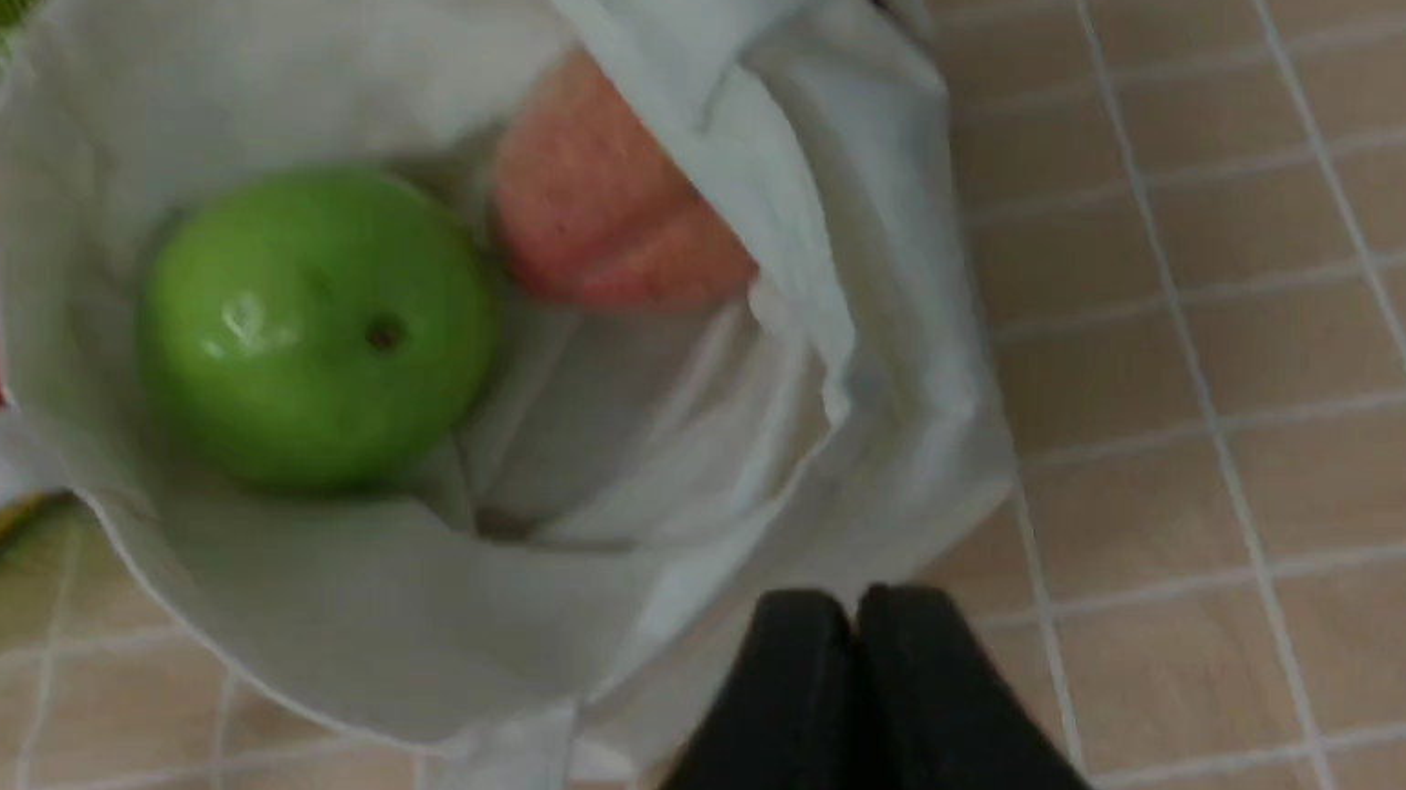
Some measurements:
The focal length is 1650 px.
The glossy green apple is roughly 79 millimetres across.
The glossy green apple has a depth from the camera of 361 millimetres.
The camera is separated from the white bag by 384 millimetres.
